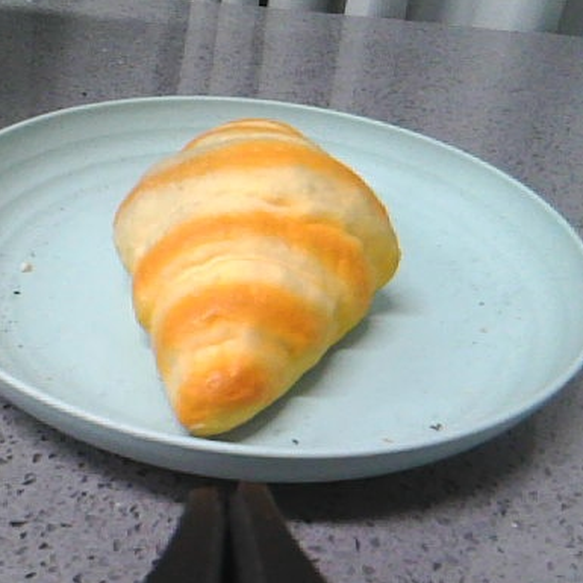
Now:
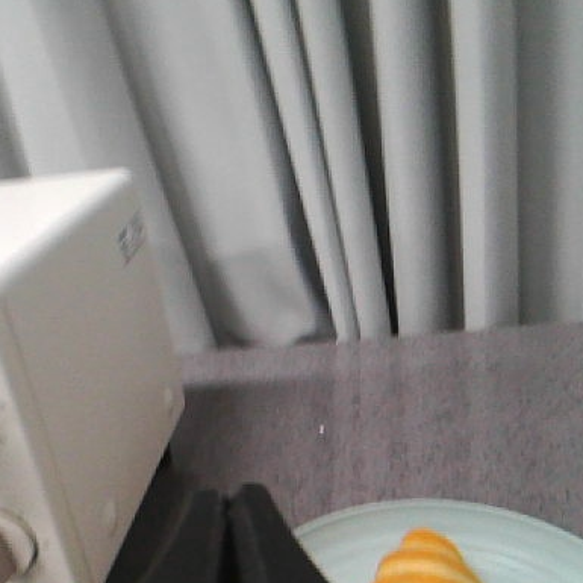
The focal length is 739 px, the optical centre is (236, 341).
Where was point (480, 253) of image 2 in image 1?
out of view
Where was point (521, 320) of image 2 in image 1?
[408, 17]
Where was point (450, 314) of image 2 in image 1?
[329, 2]
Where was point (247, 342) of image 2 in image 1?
out of view
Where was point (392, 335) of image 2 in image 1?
[260, 5]
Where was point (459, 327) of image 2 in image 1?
[338, 11]
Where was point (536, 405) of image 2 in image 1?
[414, 78]
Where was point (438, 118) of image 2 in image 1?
out of view
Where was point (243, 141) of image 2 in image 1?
out of view
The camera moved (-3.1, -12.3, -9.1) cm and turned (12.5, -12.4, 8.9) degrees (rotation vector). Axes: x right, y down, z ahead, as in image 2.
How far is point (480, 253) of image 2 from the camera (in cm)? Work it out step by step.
In image 1: out of view, so can't triangulate
Estimated depth ≈ 60.1 cm
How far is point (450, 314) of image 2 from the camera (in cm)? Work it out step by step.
In image 1: (329, 2)
Lens distortion: small
Without the rotation = (329, 2) rotated by (-12.5, 12.4, -8.9) degrees = (444, 150)
Parallax in y = 150 − 314 = -164 px
Pixels from centre = 150 − 341 = -191 px
Depth = (focal length × move down − pixels from centre × move ahead) ÷ parallax = (739 × (-12.3) − (-191) × (-9.1)) ÷ (-164) = (-9089.7 − 1738.1) ÷ (-164) = -10827.8 ÷ (-164) = 66.0 cm
